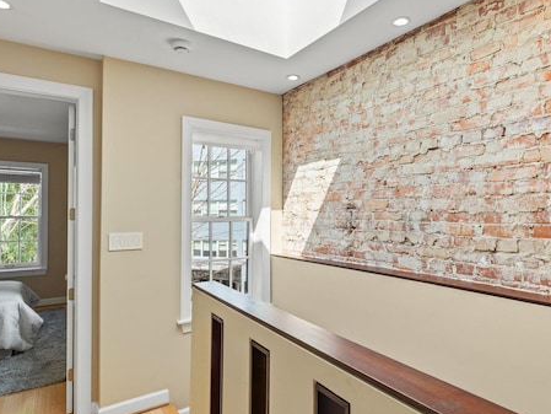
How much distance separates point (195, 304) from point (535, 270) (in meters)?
1.58

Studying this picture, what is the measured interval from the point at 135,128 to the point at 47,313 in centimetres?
399

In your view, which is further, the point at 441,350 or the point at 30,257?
the point at 30,257

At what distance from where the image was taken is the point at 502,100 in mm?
1714

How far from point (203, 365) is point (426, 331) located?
45.5 inches

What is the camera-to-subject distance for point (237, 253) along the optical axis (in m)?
3.51

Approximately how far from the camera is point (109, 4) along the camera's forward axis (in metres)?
2.08

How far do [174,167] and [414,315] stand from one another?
2.03 m

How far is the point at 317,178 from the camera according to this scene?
306 cm

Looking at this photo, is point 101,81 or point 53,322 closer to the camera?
point 101,81

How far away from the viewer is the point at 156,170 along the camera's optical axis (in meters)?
2.91

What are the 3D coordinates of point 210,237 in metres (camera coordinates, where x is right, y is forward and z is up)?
(-0.56, 3.41, -0.27)

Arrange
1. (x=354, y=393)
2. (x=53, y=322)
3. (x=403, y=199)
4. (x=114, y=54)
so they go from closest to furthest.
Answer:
(x=354, y=393), (x=403, y=199), (x=114, y=54), (x=53, y=322)

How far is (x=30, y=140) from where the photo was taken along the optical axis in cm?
592

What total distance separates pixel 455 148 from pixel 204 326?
1565mm

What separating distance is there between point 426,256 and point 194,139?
210 cm

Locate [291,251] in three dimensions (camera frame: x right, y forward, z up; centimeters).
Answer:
(16, 337, -40)

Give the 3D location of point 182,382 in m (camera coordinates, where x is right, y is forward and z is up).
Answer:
(-0.69, 2.94, -1.34)

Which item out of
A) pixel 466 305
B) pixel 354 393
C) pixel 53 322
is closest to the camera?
pixel 354 393

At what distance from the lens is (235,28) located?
242cm

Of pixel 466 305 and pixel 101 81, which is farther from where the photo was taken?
pixel 101 81

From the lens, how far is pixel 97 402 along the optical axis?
269 centimetres

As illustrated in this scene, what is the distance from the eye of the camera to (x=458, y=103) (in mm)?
1926
